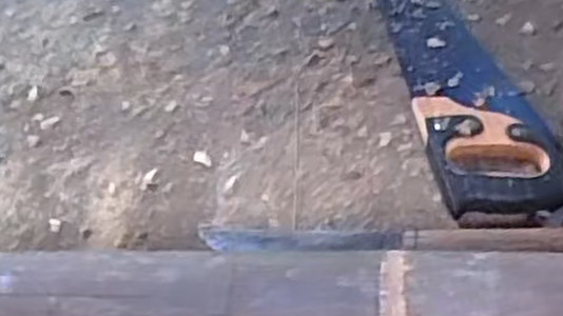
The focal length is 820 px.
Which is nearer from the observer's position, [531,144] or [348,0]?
[531,144]

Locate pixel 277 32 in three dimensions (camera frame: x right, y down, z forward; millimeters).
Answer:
(-4, -137, 879)

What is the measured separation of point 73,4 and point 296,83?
0.277 metres

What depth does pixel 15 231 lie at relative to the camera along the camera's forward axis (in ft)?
2.403

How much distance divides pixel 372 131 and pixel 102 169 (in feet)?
0.849

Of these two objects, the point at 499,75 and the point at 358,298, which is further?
the point at 499,75

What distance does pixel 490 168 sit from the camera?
72.7cm

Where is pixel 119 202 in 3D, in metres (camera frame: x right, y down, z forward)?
(-0.146, 0.040, 0.746)

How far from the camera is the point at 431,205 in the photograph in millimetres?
727

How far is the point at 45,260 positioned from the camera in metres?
0.559

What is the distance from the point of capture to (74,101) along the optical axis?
32.63 inches

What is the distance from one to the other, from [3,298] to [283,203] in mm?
270

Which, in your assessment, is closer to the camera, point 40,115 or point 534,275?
point 534,275

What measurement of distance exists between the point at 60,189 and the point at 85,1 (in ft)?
0.845

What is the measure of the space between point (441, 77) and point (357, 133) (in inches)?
4.04

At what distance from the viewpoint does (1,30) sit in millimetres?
892

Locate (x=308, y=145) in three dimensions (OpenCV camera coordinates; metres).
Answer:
(0.026, -0.012, 0.778)

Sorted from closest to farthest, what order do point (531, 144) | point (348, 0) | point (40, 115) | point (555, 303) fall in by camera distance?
point (555, 303)
point (531, 144)
point (40, 115)
point (348, 0)

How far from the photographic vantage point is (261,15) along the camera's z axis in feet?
2.946

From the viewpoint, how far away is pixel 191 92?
83.5 centimetres

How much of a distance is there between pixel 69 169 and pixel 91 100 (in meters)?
0.088

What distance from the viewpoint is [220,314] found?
527mm

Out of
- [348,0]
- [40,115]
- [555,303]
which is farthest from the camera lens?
[348,0]
